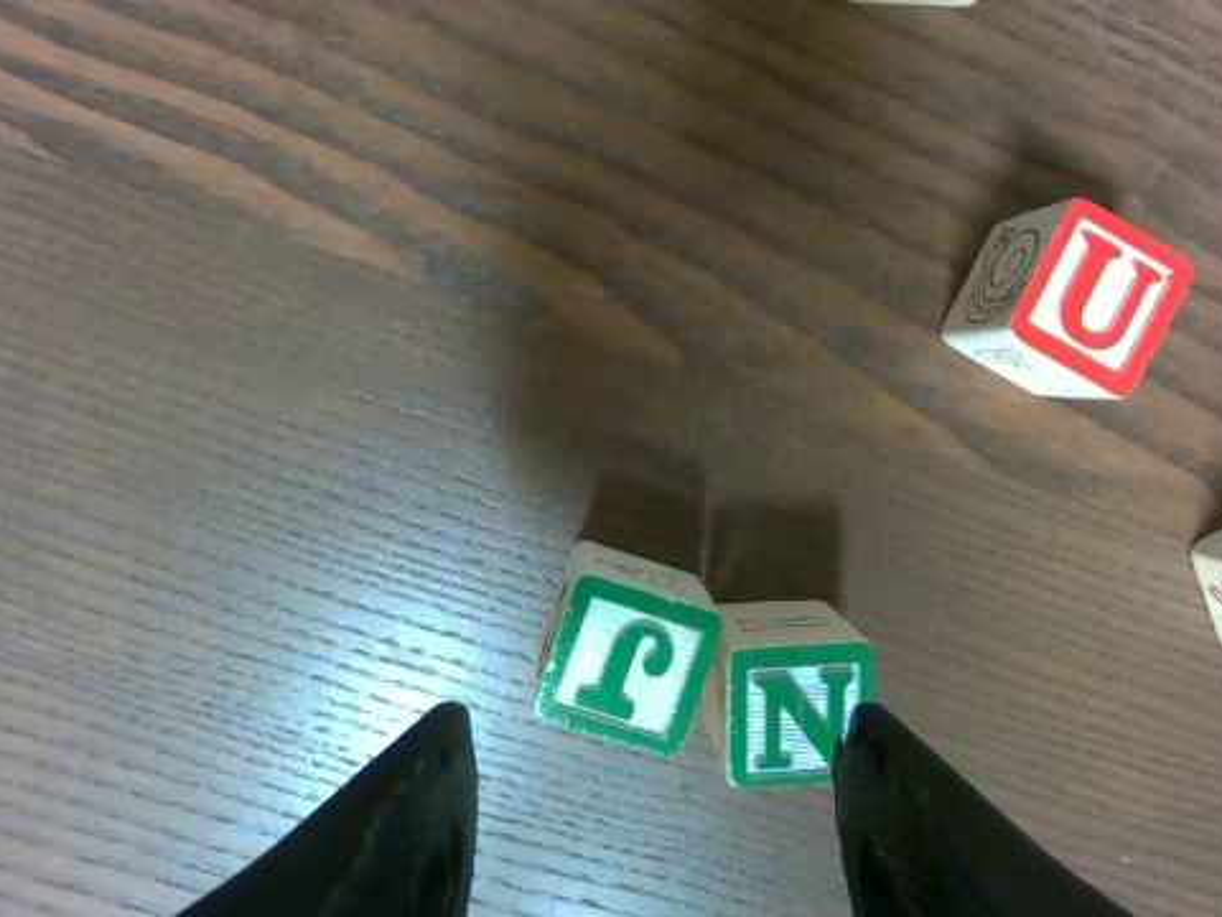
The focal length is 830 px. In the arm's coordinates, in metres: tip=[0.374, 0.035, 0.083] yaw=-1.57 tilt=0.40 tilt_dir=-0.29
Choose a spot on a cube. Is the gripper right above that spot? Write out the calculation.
Cube: pixel (630, 645)
Where the gripper would land: (603, 615)
Gap right in the picture ≈ 0.005 m
Gap up in the picture ≈ -0.006 m
Picture right, in the arm's axes = (cos(yaw), sin(yaw)) = (cos(-1.57), sin(-1.57)) = (0.001, -1.000)
Picture up, in the arm's axes = (-sin(yaw), cos(yaw)) = (1.000, 0.001)
Move = gap right × picture right + gap up × picture up = 0.005 × (0.001, -1.000) + (-0.006) × (1.000, 0.001) = (-0.006, -0.005) m
Target = tip + move = (0.374, 0.035) + (-0.006, -0.005) = (0.368, 0.030) m
Length of the move = √((-0.006)² + (-0.005)²) = 0.008 m
Lined up (within 0.02 m)? 0.008 < 0.02, so yes
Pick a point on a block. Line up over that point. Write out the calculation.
Block: pixel (1078, 289)
Where the gripper would land: (603, 615)
Gap right in the picture ≈ 0.091 m
Gap up in the picture ≈ 0.063 m
Picture right, in the arm's axes = (cos(yaw), sin(yaw)) = (cos(-1.57), sin(-1.57)) = (0.001, -1.000)
Picture up, in the arm's axes = (-sin(yaw), cos(yaw)) = (1.000, 0.001)
Move = gap right × picture right + gap up × picture up = 0.091 × (0.001, -1.000) + 0.063 × (1.000, 0.001) = (0.063, -0.091) m
Target = tip + move = (0.374, 0.035) + (0.063, -0.091) = (0.437, -0.056) m
Length of the move = √(0.063² + (-0.091)²) = 0.111 m
Lined up already (within 0.02 m)? 0.111 ≥ 0.02, so no
